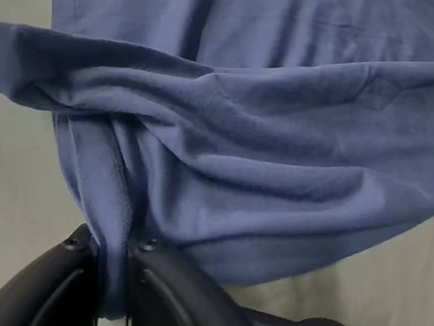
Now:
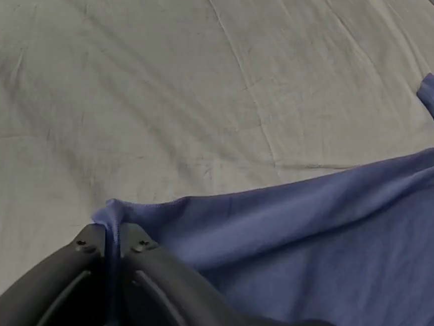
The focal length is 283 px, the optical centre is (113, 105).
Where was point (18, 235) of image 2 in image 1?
out of view
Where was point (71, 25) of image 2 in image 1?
out of view
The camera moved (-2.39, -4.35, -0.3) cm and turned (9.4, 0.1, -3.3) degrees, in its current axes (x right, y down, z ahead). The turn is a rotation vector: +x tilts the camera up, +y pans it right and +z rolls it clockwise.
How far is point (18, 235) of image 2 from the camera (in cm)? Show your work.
Same point in image 1: out of view, so can't triangulate
Estimated depth ~ 15.9 cm
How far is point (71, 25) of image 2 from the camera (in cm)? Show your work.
Same point in image 1: out of view, so can't triangulate
Estimated depth ~ 28.5 cm
